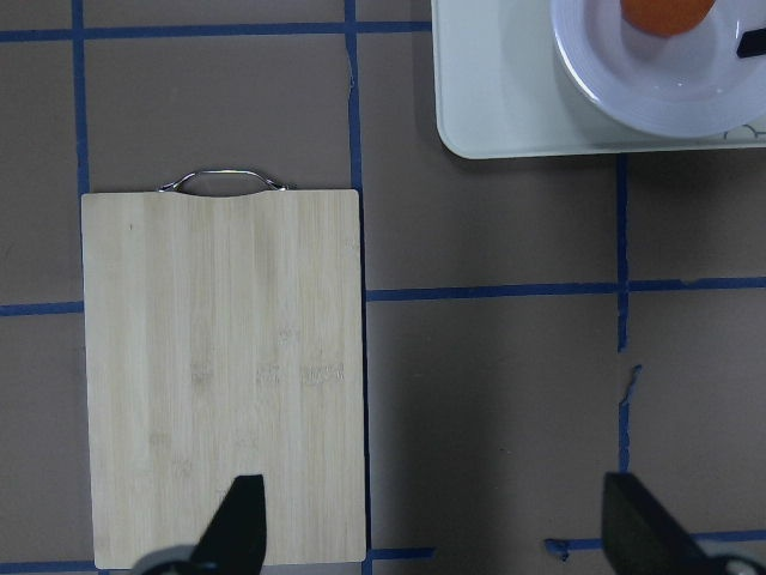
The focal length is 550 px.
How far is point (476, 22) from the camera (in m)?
0.49
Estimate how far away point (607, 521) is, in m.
0.14
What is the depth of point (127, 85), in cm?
48.7
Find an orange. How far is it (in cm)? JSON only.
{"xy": [666, 24], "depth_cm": 48.4}
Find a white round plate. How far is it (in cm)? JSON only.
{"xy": [685, 84], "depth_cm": 49.7}
